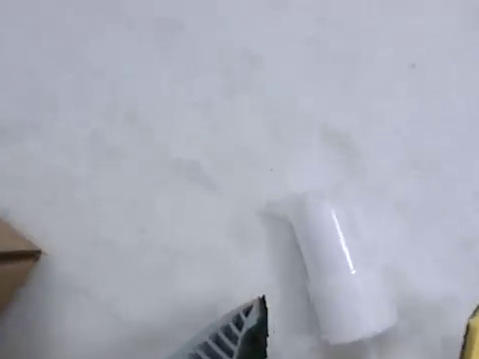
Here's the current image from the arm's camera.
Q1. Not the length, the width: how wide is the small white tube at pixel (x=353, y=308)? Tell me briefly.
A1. Probably around 2.0 cm.

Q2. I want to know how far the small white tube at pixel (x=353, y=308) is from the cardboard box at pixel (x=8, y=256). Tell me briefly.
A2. ~10.7 cm

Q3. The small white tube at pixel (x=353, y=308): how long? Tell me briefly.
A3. Somewhere around 4.6 cm.

